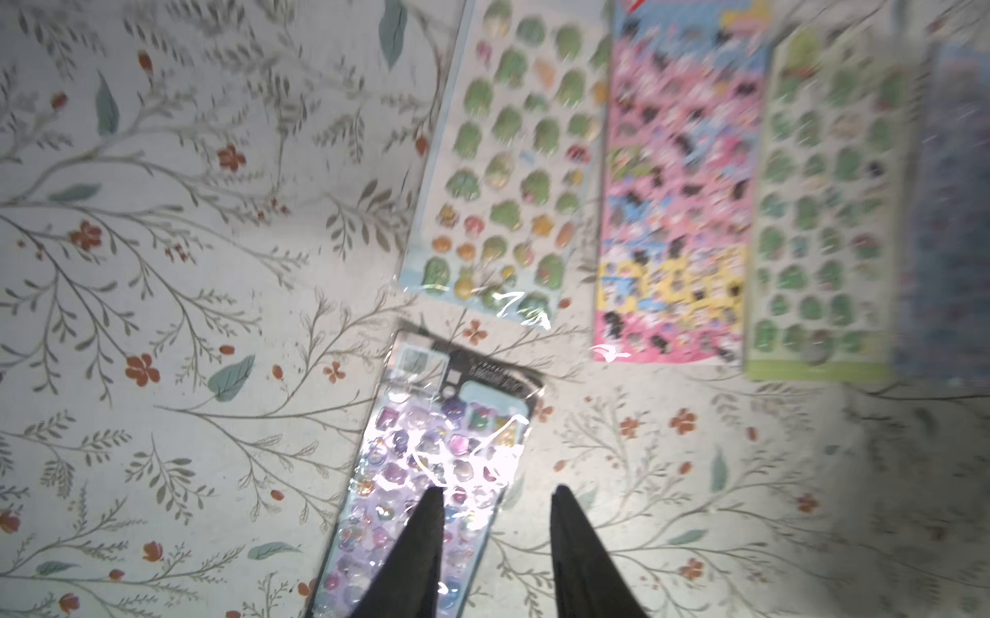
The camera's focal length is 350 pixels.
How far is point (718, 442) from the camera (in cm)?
22.4
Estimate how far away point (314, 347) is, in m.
0.206
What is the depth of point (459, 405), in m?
0.212
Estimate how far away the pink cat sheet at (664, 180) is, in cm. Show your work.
Actual size ≈ 9.2 cm
Endpoints: (605, 177), (752, 186)
Size in the image = √((752 − 605)² + (186 − 177)²) = 147 px
Distance from the camera = focal length × actual size ÷ size in the image = 350 × 9.2 ÷ 147 = 21.9 cm
